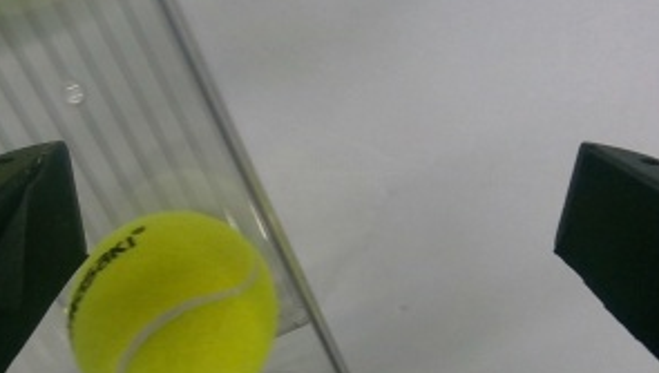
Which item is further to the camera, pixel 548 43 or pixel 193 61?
pixel 548 43

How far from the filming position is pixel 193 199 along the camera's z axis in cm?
18.5

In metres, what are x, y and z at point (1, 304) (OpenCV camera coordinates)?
(-0.045, 0.016, 0.063)

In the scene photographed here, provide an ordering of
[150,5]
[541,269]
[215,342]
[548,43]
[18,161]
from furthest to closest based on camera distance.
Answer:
[541,269]
[548,43]
[150,5]
[215,342]
[18,161]

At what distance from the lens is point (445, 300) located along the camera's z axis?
0.223m

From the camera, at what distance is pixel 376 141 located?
19.6cm

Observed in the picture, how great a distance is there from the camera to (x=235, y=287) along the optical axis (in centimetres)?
13.1

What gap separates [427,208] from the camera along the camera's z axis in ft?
0.686

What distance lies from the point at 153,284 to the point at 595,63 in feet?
0.637

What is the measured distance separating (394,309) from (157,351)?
0.396 feet

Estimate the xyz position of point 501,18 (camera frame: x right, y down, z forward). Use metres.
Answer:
(0.067, -0.066, 0.194)

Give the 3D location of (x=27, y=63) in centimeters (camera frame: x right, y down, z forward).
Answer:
(-10.5, -4.3, 16.0)

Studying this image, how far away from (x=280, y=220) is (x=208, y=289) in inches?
2.82

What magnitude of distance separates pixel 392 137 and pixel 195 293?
0.105 m

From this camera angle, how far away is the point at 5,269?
6.4 cm

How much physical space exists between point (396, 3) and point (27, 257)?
0.511ft

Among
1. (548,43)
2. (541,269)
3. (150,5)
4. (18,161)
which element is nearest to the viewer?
(18,161)

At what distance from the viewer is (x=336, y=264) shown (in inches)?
8.13

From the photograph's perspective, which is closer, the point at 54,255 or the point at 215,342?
the point at 54,255

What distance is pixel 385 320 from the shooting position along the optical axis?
0.219m

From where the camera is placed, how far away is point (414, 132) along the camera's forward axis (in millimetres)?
199

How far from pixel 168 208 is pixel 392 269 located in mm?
98
